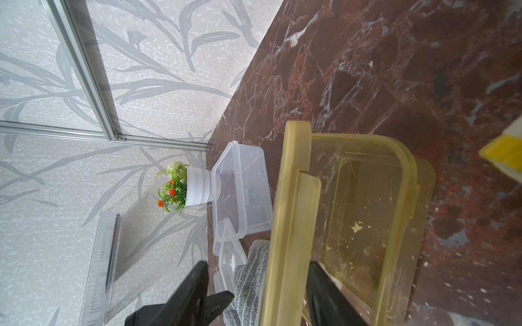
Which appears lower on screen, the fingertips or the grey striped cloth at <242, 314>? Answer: The grey striped cloth at <242, 314> is lower in the photo.
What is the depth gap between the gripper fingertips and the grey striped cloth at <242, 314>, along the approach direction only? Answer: I'd say 3.5 in.
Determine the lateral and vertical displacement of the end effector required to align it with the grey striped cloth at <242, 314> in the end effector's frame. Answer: To center the grey striped cloth at <242, 314> on the tool axis, the gripper moves 0.8 in left and 8.7 in down.
